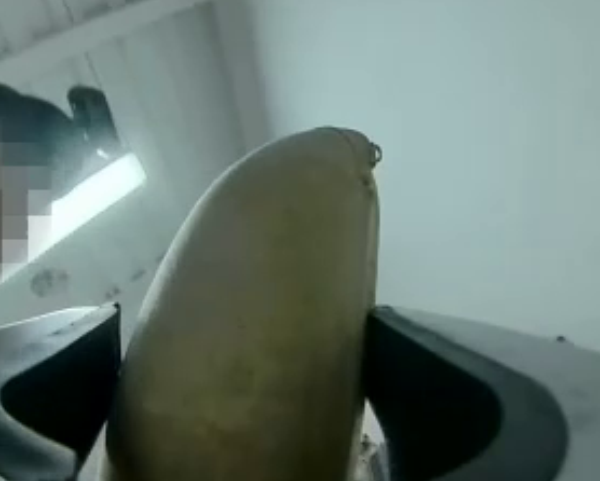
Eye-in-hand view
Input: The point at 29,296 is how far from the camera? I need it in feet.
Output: The camera is separated from the point at 29,296 by 5.5ft.
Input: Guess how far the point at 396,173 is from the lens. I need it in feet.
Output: The distance between the lens and the point at 396,173 is 4.5ft.
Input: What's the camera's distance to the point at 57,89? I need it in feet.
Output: The distance from the camera to the point at 57,89 comes out to 3.8ft.
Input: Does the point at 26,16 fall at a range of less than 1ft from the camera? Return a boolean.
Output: False
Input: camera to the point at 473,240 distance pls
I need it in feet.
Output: The camera sees the point at 473,240 at a depth of 4.4ft.
